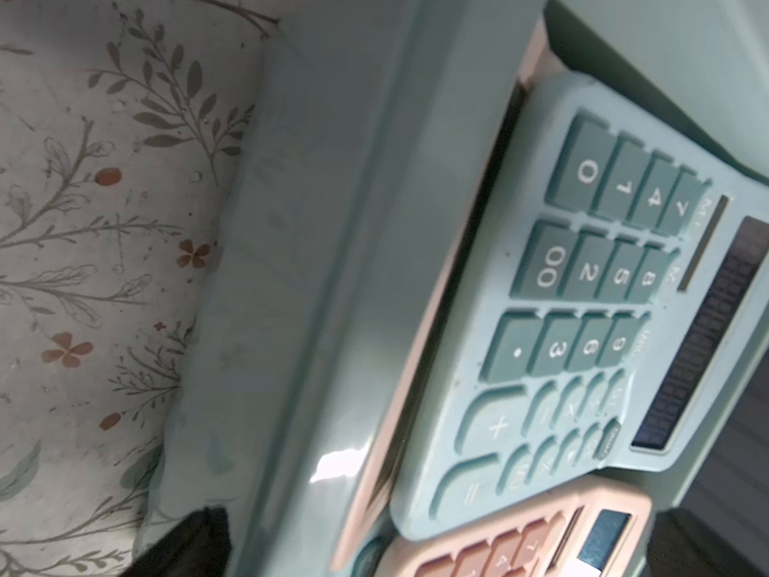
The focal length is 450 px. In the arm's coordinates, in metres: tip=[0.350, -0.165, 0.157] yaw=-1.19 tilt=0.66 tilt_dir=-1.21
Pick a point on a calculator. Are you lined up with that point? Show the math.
Calculator: at (627, 258)
Where the gripper would land if lowered vertically: (381, 464)
Gap right in the image ≈ 0.074 m
Gap up in the image ≈ 0.036 m
Image right, in the arm's axes = (cos(yaw), sin(yaw)) = (cos(-1.19), sin(-1.19)) = (0.372, -0.928)
Image up, in the arm's axes = (-sin(yaw), cos(yaw)) = (0.928, 0.372)
Move = gap right × image right + gap up × image up = 0.074 × (0.372, -0.928) + 0.036 × (0.928, 0.372) = (0.061, -0.055) m
Target = tip + move = (0.350, -0.165) + (0.061, -0.055) = (0.411, -0.220) m
Distance to move = √(0.061² + (-0.055)²) = 0.082 m
Lined up (within 0.02 m)? 0.082 ≥ 0.02, so no
